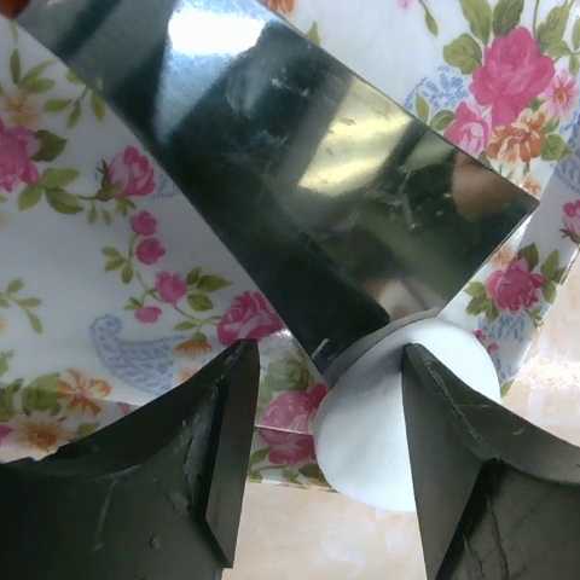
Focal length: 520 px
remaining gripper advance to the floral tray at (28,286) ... 0.7cm
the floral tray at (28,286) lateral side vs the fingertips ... left
